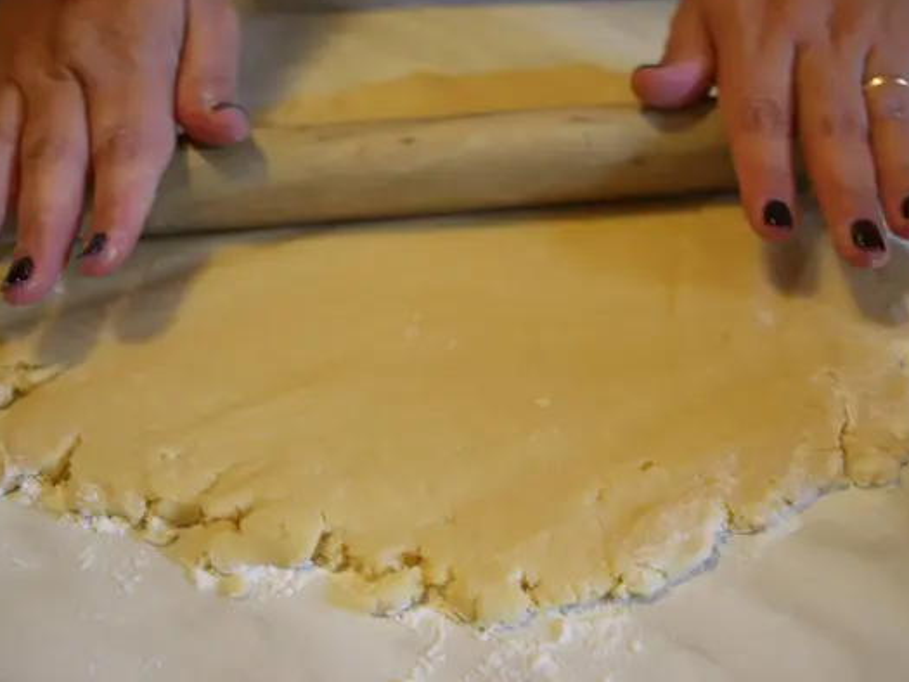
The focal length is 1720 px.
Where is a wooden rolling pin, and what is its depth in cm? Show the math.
Position in the image: (442, 165)
Edge pixels: (161, 191), (728, 149)
Size in the image = sqrt((728 - 161)^2 + (191 - 149)^2) = 569 px
Actual size ≈ 16.0 cm
Depth = focal length * actual size / size in the image = 1720 * 16.0 / 569 = 48.4 cm
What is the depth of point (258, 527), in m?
0.42
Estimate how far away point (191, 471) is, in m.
0.43
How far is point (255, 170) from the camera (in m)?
0.48
